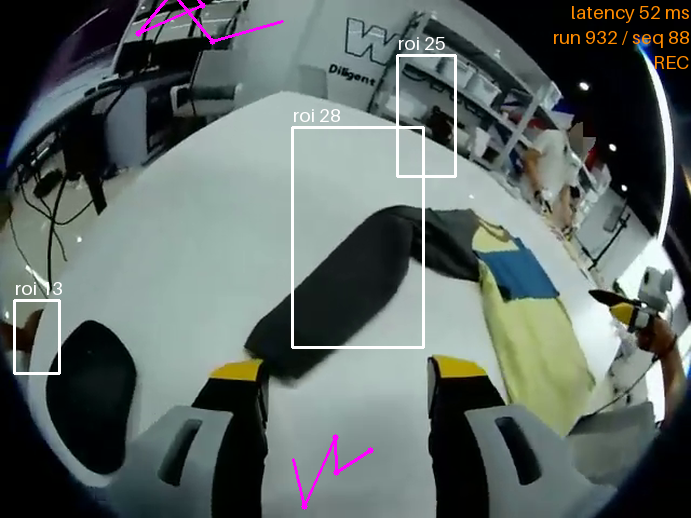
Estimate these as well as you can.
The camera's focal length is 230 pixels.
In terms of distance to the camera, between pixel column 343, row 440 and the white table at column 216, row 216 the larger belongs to the white table at column 216, row 216.
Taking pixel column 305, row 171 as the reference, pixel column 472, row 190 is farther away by 28.3 centimeters.
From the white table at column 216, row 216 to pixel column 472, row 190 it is 64.2 centimeters.
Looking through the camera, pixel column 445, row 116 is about 228.2 centimeters away.
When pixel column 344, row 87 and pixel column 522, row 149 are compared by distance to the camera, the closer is pixel column 344, row 87.
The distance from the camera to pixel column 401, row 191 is 35.9 centimeters.
